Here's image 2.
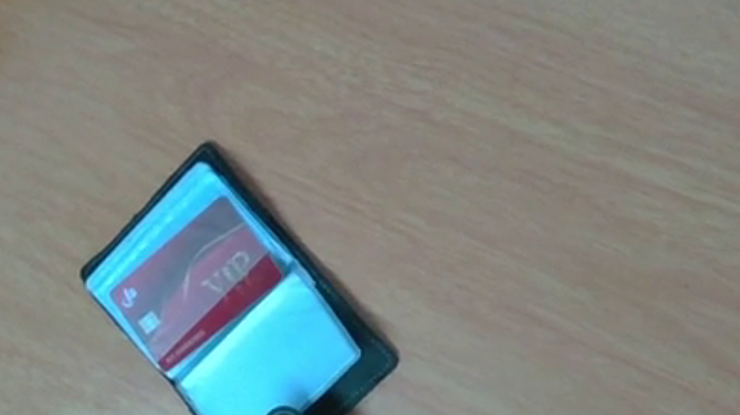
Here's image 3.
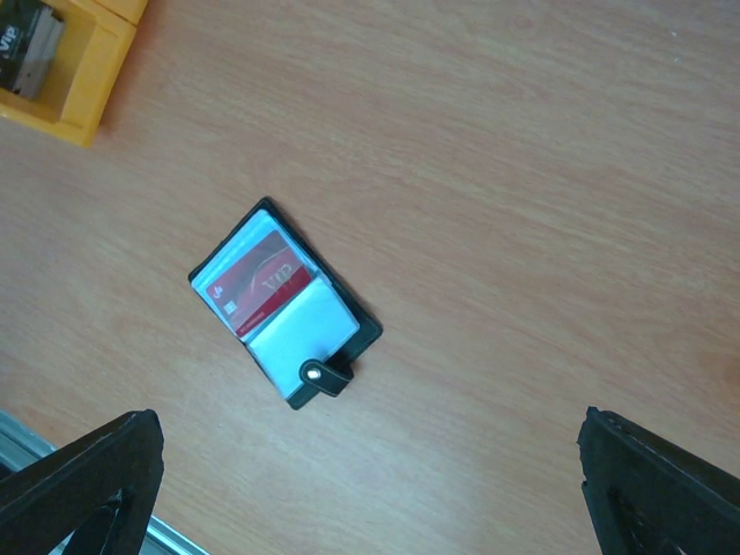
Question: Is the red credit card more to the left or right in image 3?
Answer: left

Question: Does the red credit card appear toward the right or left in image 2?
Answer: left

